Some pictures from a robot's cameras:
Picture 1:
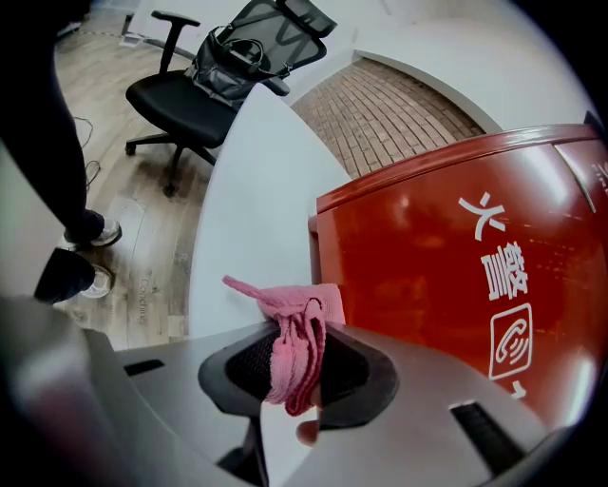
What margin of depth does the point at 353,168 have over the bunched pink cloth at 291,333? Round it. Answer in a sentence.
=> The offset in depth of the point at 353,168 relative to the bunched pink cloth at 291,333 is 25 inches.
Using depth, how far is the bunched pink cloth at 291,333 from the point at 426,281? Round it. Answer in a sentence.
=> Measured in 3D, the distance from the bunched pink cloth at 291,333 to the point at 426,281 is 4 inches.
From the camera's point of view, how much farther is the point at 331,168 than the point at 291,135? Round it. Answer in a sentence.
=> Depth-wise, the point at 331,168 exceeds the point at 291,135 by 5 inches.
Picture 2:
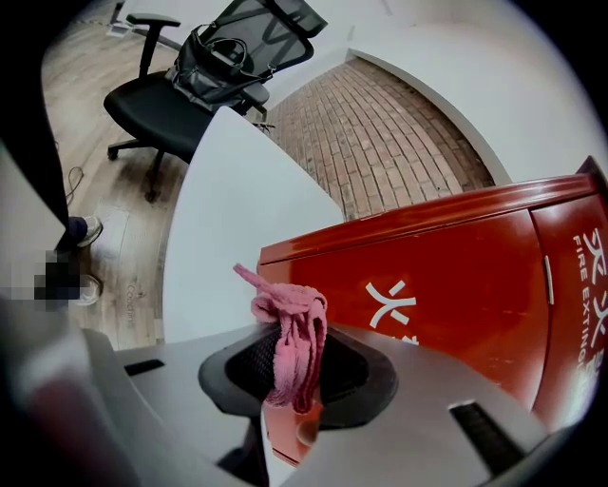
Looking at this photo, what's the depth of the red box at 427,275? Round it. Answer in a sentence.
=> The depth at the red box at 427,275 is 3 inches.
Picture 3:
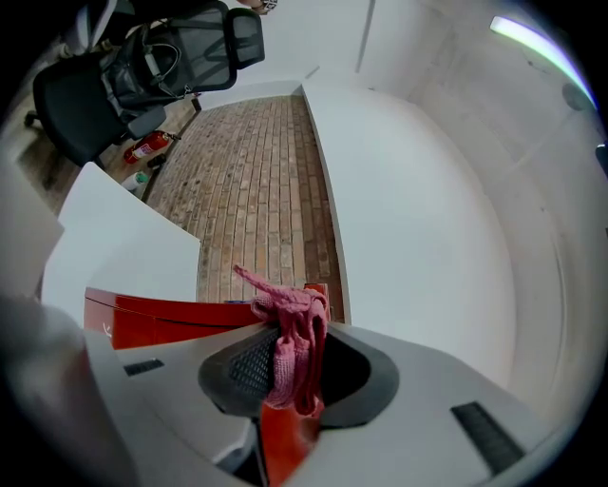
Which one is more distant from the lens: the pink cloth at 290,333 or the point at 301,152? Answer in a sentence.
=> Of the pink cloth at 290,333 and the point at 301,152, the one farther from the camera is the point at 301,152.
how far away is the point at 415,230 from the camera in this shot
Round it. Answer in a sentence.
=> The point at 415,230 has a depth from the camera of 23 inches.
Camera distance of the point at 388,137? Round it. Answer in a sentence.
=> Measured from the camera, the point at 388,137 is 33 inches away.
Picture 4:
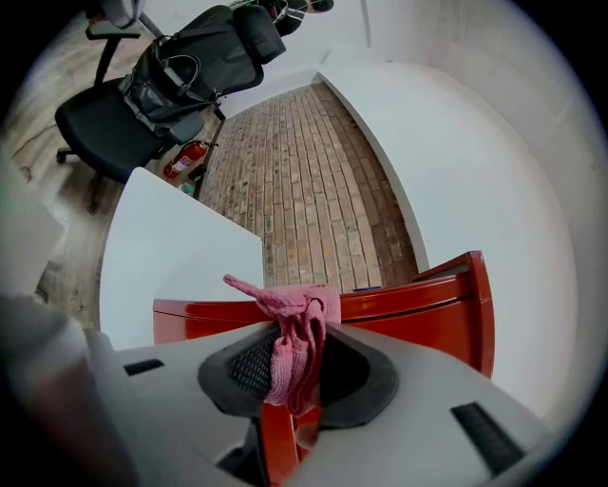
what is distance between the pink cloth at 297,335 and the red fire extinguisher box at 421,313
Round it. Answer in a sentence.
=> Measured point to point, the pink cloth at 297,335 and the red fire extinguisher box at 421,313 are 5 inches apart.
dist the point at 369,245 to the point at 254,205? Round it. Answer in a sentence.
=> Measured point to point, the point at 369,245 and the point at 254,205 are 27 inches apart.
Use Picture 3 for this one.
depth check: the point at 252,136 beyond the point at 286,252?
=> Yes
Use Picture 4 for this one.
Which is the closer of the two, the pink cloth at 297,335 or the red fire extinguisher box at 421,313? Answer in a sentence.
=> Comparing how far the pink cloth at 297,335 and the red fire extinguisher box at 421,313 are from the camera, the nearer is the pink cloth.
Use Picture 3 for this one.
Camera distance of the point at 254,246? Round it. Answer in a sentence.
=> The z-distance from the camera to the point at 254,246 is 27 inches.
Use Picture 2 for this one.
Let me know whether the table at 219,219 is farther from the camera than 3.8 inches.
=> Yes
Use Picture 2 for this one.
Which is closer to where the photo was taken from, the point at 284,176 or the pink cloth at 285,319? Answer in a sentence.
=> Of the point at 284,176 and the pink cloth at 285,319, the one in front from the camera's view is the pink cloth at 285,319.
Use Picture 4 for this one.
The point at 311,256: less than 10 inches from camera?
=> No
